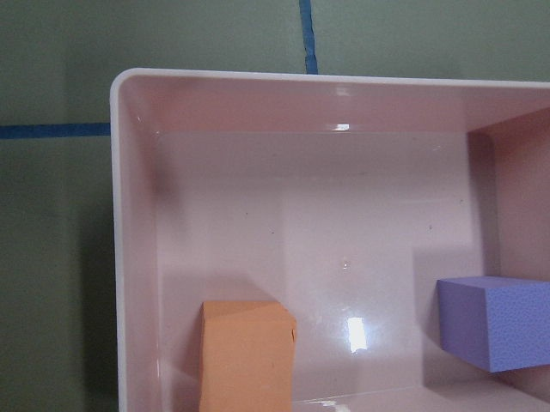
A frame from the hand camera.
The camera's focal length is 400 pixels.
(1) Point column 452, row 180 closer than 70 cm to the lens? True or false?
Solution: true
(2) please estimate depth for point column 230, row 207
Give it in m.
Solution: approx. 0.319 m
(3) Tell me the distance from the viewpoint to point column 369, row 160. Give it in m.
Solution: approx. 0.343 m
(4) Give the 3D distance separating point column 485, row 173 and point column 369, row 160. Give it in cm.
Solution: approx. 11.5 cm
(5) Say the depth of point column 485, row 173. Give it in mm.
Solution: approx. 366 mm
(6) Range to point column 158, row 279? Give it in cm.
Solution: approx. 30.6 cm
